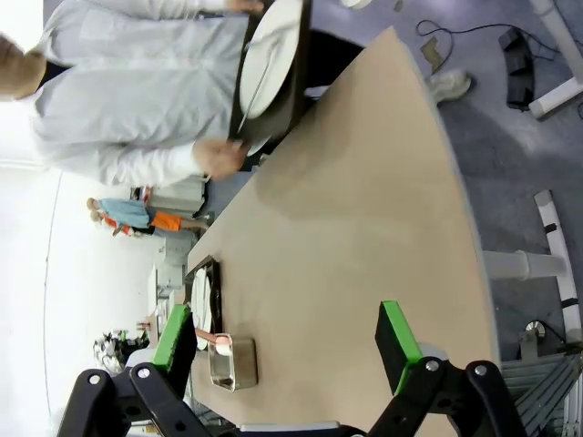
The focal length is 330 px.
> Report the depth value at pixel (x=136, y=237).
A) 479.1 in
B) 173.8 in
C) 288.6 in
B)
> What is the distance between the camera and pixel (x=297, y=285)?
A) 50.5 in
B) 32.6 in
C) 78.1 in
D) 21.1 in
D)
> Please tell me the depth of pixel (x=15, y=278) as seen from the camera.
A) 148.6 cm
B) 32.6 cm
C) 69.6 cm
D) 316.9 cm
D)
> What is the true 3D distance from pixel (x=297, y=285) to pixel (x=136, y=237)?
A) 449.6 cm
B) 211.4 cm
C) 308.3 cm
A)
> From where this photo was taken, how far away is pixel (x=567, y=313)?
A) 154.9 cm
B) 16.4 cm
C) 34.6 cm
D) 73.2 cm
D)
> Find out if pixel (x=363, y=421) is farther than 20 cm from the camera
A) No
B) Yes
B)
